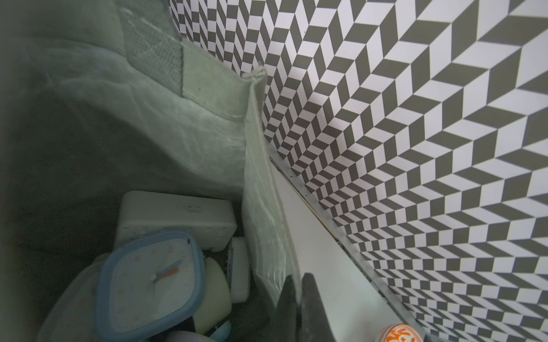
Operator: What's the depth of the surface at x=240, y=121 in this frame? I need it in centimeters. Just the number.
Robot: 13.4
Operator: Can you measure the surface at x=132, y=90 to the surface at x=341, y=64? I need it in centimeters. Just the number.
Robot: 22.9
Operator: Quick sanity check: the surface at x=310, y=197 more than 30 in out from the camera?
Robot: no
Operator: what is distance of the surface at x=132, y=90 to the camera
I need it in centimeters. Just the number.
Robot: 14.0
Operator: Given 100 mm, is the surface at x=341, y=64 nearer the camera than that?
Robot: no
